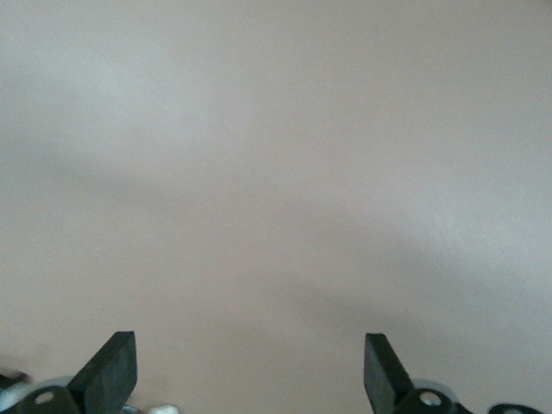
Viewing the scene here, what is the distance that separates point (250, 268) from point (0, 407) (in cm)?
29.9

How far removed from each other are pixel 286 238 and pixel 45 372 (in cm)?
30.6

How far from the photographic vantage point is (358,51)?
390 mm

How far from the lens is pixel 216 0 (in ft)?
1.259

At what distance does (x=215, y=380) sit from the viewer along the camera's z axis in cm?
42.7

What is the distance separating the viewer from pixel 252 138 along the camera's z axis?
399 mm

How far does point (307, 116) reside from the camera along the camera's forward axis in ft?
1.303

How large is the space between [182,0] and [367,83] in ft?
0.663

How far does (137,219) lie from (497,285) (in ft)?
1.287

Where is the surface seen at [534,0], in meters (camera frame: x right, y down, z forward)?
(0.258, -0.206, 0.386)

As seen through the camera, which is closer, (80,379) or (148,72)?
(80,379)

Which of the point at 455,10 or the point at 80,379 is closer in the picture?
the point at 80,379

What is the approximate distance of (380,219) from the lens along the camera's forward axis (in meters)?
0.410

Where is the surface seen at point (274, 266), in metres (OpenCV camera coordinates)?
(-0.001, 0.063, 0.414)

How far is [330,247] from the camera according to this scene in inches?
16.24

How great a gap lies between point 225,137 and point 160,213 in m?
0.104

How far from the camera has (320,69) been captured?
39.2 centimetres

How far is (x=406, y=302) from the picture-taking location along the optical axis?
42.0 cm

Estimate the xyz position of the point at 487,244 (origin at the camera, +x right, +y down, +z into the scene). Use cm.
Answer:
(22.6, 4.0, 41.3)

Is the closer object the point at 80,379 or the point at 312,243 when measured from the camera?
the point at 80,379

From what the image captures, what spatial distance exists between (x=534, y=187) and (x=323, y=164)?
0.225m
